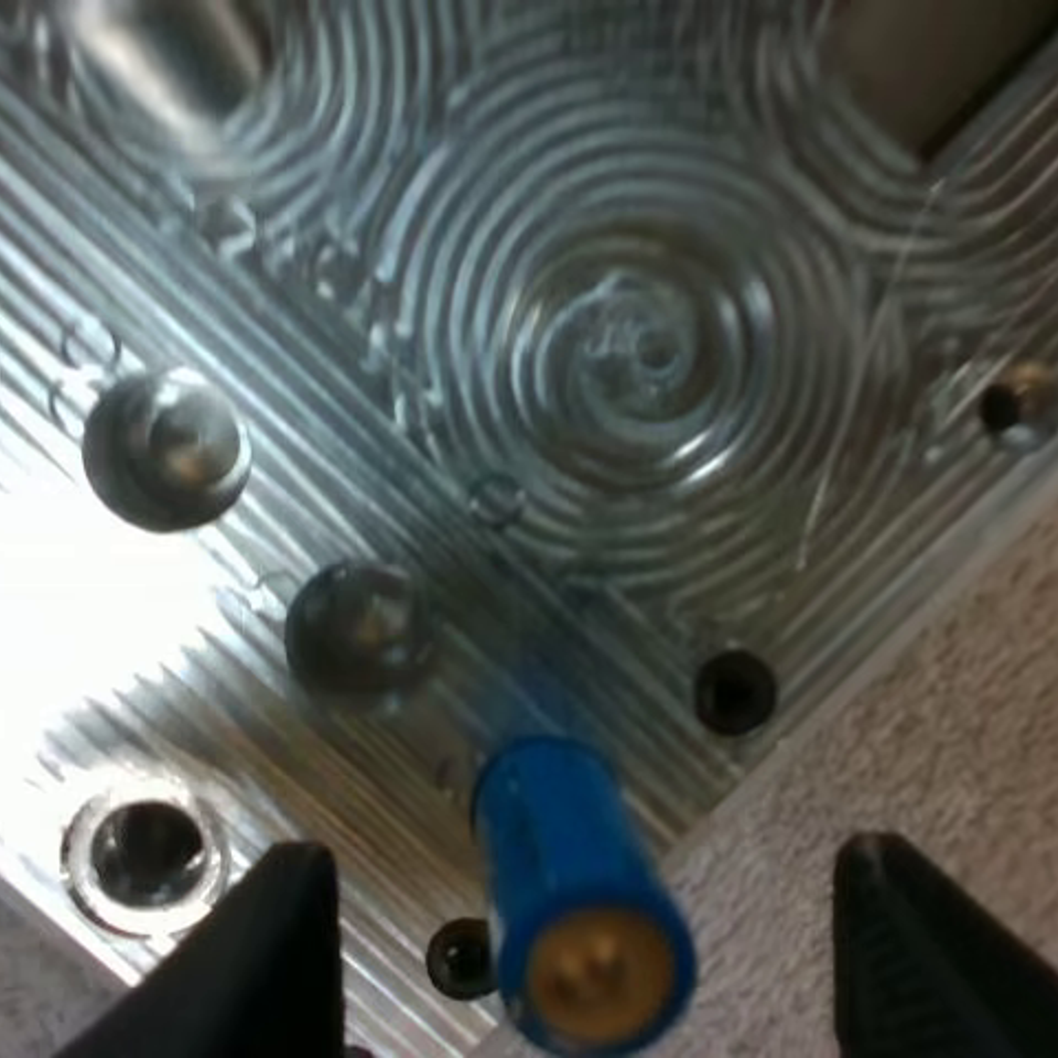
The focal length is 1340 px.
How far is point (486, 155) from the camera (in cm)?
15.0
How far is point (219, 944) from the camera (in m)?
0.092
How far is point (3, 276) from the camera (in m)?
0.148
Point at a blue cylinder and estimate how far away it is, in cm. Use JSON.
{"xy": [594, 946], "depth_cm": 11.8}
